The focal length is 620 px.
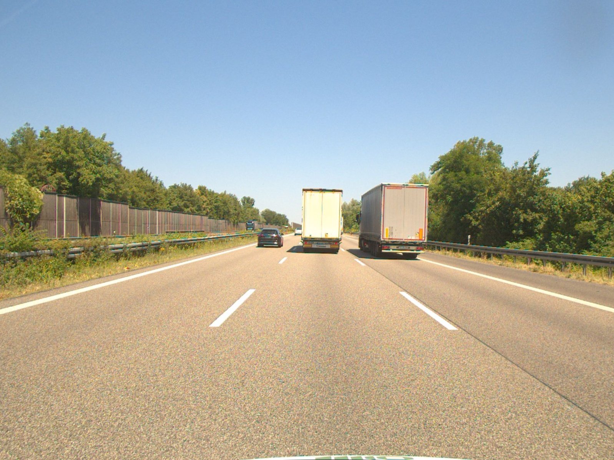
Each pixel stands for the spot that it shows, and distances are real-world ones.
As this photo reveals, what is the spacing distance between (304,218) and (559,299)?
25.4m

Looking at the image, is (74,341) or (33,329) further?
(33,329)

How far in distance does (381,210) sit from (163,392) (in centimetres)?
2899

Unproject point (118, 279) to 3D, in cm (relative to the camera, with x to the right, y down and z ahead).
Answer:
(-542, 137, 1805)

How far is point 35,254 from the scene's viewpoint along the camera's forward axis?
58.2 feet

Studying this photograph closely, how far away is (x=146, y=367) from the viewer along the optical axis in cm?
697

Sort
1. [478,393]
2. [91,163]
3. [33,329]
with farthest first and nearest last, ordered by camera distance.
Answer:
[91,163] → [33,329] → [478,393]

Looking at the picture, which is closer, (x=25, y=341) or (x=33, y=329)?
(x=25, y=341)

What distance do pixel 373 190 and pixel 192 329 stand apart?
3039cm

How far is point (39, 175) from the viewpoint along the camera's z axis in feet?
232

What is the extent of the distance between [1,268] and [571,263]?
20.0 m

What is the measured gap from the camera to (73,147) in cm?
7423

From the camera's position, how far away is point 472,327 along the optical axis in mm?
9745

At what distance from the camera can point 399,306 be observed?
40.6 ft

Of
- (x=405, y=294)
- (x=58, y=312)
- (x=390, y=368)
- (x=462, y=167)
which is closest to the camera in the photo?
(x=390, y=368)

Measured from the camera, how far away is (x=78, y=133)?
77481 millimetres

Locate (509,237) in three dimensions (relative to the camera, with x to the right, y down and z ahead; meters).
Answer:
(13.05, 0.47, 39.50)

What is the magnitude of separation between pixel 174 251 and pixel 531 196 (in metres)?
22.2

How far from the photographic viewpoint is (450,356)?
7632mm

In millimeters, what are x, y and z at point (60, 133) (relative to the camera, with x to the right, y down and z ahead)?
(-29068, -10808, 74208)

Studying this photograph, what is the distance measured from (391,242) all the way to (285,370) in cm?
2637

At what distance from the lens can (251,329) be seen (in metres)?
9.47

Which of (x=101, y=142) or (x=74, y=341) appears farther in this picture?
(x=101, y=142)
